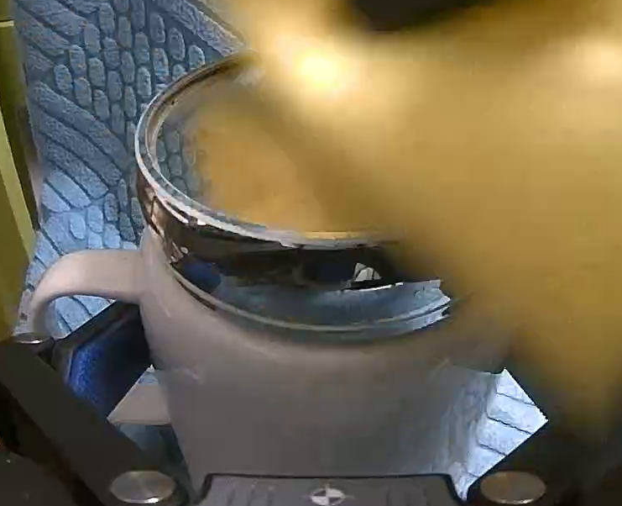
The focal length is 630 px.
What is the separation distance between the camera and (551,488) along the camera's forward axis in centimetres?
6.8

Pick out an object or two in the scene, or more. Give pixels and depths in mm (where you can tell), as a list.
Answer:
- yellow cloth [501, 111]
- grey mug [300, 382]: 99 mm

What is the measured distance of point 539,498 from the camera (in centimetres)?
6.6

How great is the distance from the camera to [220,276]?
0.096 metres

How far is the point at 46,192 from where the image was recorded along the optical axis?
0.292m

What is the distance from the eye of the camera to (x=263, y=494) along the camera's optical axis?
0.069 m

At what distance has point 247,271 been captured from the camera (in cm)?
9.4

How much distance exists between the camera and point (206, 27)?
0.254 m

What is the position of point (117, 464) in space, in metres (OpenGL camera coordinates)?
(-0.023, -0.026, -0.071)

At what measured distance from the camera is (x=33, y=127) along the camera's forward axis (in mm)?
287

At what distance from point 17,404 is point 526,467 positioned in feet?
0.225

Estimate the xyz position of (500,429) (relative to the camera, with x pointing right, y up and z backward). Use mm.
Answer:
(65, -63, -207)
